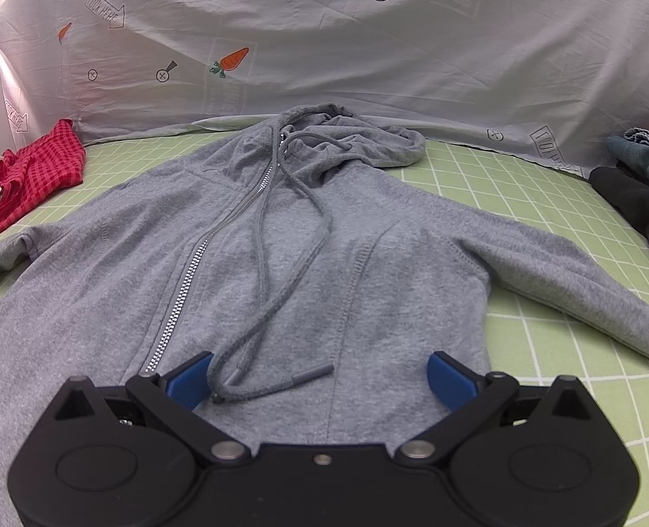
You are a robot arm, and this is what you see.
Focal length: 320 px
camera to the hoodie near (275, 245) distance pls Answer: 21.0 cm
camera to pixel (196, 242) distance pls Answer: 21.6 cm
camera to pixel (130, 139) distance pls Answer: 52.4 cm
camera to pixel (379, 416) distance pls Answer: 12.2 cm
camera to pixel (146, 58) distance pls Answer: 44.0 cm
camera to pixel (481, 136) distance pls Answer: 44.8 cm
